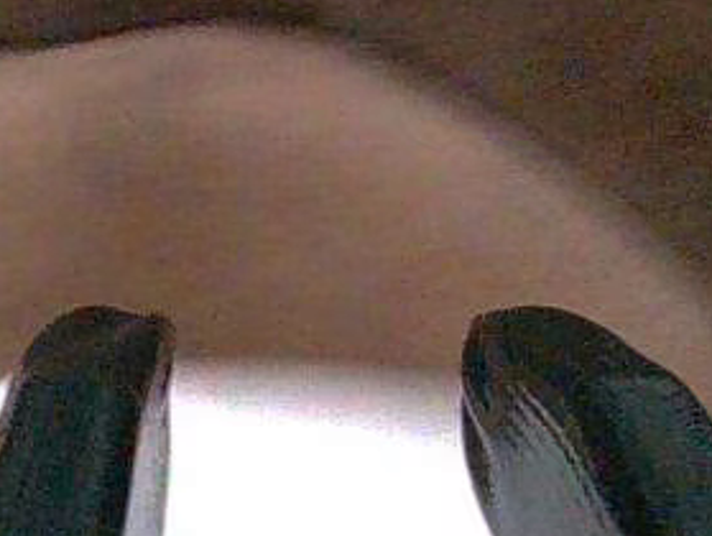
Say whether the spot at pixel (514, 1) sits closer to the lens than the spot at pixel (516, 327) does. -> no
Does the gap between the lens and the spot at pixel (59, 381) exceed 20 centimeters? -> no
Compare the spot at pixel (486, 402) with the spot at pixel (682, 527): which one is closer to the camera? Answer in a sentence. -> The spot at pixel (682, 527) is nearer the lens.
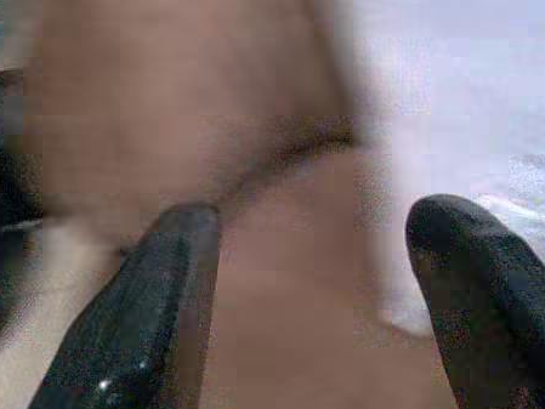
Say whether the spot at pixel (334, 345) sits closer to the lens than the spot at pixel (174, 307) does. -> no
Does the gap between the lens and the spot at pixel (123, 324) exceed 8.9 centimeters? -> no
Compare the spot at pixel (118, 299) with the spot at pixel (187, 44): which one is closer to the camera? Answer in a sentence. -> The spot at pixel (118, 299) is nearer the lens.
